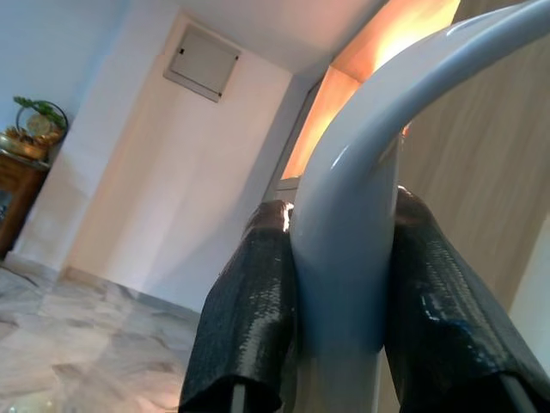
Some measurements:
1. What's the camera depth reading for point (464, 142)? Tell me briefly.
It's roughly 33.7 inches from the lens.
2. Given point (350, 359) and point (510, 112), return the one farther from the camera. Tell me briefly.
Point (510, 112) is further away.
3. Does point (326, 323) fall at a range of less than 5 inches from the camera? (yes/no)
yes
